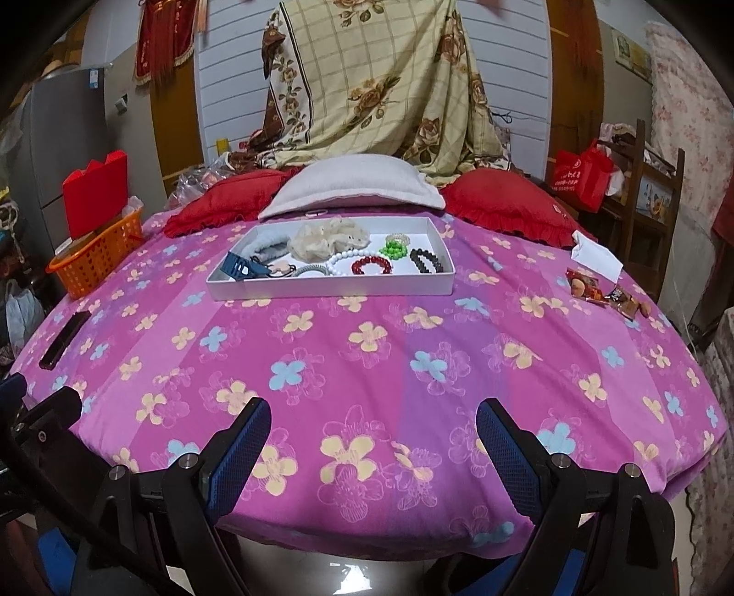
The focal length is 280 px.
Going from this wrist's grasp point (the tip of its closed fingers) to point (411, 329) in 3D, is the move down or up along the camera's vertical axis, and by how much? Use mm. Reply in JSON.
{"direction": "up", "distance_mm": 32}

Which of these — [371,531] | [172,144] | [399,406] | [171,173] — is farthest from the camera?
[171,173]

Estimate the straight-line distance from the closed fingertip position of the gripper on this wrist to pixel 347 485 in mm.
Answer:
93

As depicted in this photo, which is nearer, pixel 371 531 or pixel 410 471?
pixel 371 531

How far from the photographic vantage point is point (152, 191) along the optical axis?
1185 millimetres

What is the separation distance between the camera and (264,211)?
0.597 m

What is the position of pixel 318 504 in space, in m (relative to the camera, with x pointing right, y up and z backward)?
(-0.036, -0.125, -0.167)

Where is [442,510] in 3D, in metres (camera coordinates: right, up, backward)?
(0.050, -0.127, -0.160)

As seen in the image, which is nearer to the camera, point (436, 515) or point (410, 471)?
point (436, 515)

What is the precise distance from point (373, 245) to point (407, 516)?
40.1cm

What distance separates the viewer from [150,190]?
1.178 meters

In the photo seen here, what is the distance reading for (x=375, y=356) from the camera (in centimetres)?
27.4

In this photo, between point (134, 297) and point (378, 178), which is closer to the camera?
point (134, 297)

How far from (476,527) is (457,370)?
0.478ft

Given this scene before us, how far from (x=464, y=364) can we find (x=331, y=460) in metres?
0.152

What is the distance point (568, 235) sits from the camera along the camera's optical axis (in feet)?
1.541

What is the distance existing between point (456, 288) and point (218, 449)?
34.2 cm

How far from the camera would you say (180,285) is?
1.326ft

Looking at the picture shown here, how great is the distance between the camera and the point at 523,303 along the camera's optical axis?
33.5cm

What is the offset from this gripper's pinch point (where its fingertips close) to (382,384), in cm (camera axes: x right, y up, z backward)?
(1.1, -1.6, -11.9)

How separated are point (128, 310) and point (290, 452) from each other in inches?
16.36

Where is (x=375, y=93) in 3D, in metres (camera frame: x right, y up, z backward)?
(0.020, 0.904, -0.827)

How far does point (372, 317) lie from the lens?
0.321 metres

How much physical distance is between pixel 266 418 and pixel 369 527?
0.117m

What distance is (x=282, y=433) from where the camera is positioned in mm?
212

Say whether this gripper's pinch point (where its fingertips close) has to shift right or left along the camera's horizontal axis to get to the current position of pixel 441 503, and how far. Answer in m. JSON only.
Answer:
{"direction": "right", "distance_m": 0.049}

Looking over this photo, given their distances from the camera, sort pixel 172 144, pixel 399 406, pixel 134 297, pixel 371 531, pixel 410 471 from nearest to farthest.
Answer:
pixel 371 531 → pixel 410 471 → pixel 399 406 → pixel 134 297 → pixel 172 144
